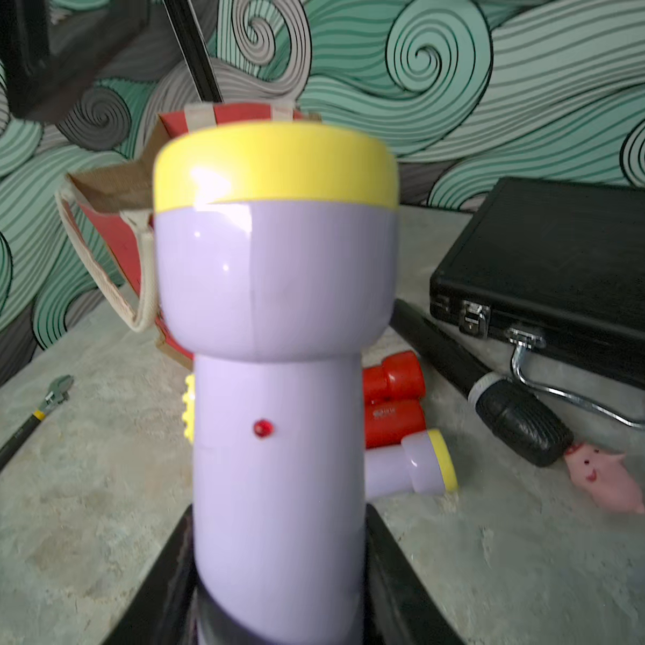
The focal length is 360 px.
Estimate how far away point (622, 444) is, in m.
0.29
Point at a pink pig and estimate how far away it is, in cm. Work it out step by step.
Pixel: (600, 475)
Endpoints: (598, 505), (613, 454)
Size in the image = √((613 - 598)² + (505 - 454)²) = 53 px
Physical size ≈ 3.6 cm
Depth = focal length · physical size / size in the image = 360 · 3.6 / 53 = 24.5 cm
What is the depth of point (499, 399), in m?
0.30
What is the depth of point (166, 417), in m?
0.45
